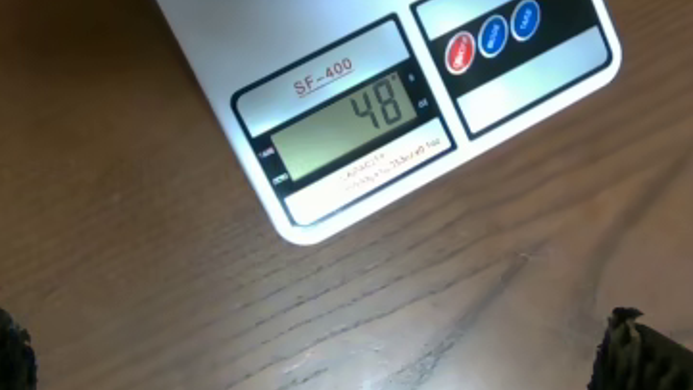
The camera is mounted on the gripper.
estimated width of the display	0.018 m
real distance the display @ 375,108 to the white scale @ 396,33	0.028 m
the display depth estimate	0.227 m
the display length	0.052 m
sensor-to-white scale distance	0.226 m
